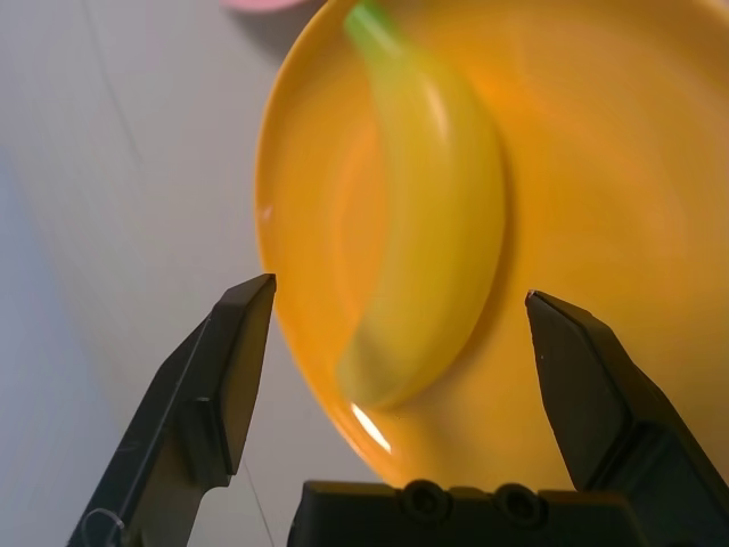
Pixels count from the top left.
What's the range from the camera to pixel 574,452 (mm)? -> 98 mm.
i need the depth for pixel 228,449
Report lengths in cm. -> 8.8 cm.
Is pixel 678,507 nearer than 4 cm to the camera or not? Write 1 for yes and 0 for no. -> 0
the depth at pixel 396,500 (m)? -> 0.061 m.
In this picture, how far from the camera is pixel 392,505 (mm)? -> 60 mm.
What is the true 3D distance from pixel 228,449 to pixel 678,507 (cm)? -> 7.9 cm.
